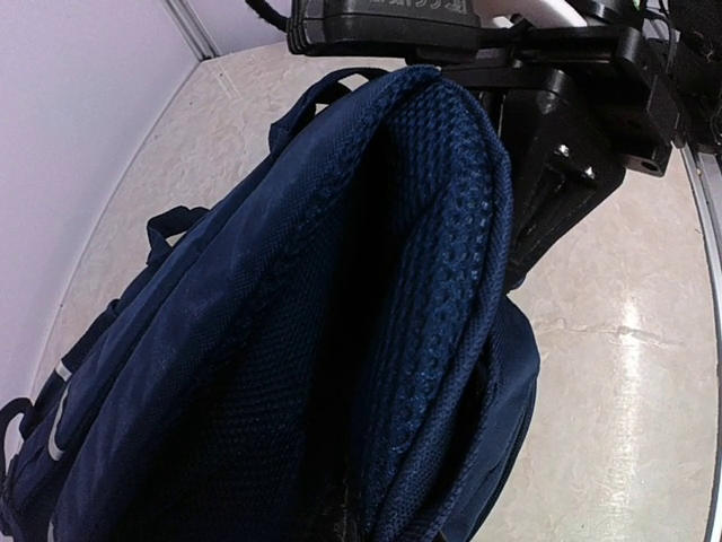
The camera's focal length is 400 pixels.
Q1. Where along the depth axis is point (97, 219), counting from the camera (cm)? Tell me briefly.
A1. About 50.6 cm.

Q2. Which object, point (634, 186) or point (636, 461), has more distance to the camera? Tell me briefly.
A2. The more distant is point (634, 186).

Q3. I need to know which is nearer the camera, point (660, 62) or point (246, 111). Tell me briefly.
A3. That's point (660, 62).

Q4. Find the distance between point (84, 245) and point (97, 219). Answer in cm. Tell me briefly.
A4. roughly 4.6 cm

